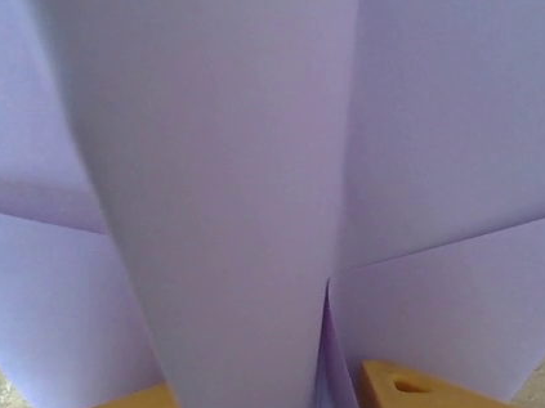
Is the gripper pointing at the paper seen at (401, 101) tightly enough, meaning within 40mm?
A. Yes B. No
B.
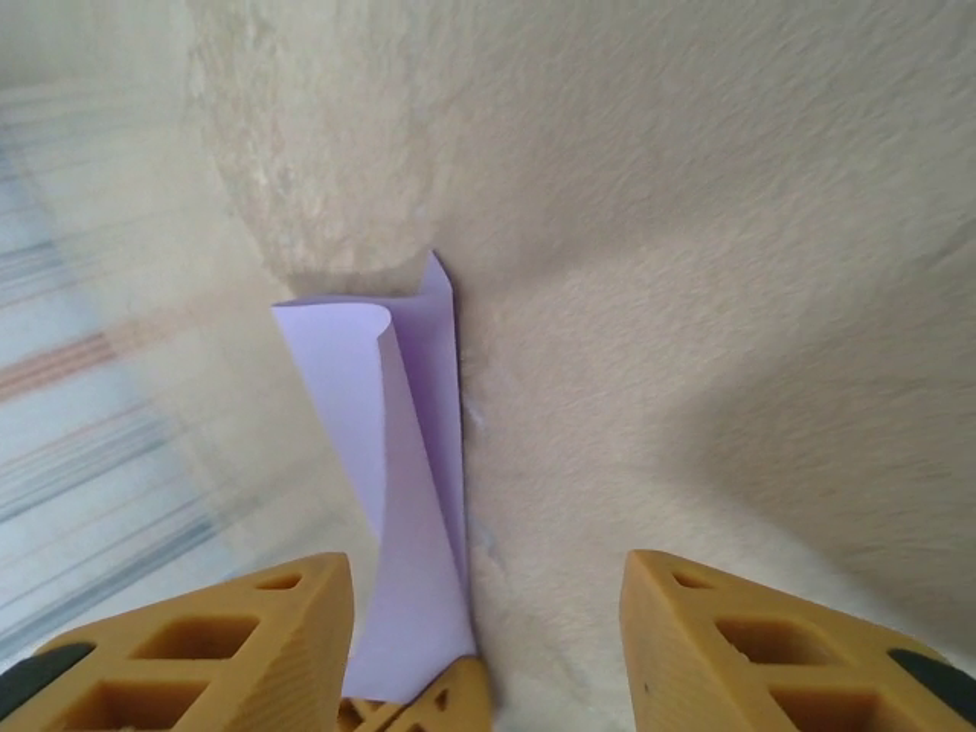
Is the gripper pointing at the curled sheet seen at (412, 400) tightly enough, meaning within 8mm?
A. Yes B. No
B.
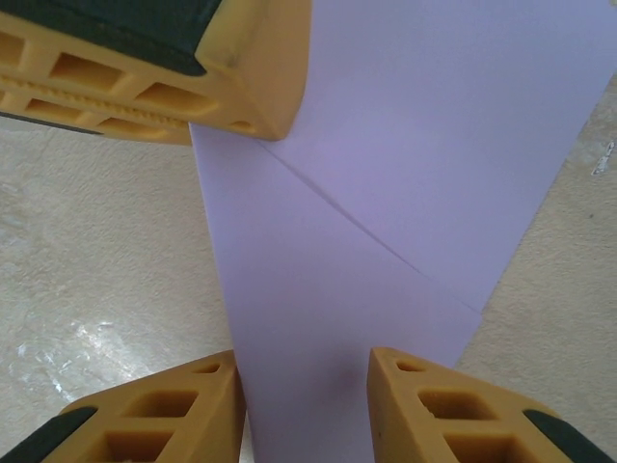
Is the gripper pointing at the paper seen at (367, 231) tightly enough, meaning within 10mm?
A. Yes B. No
B.
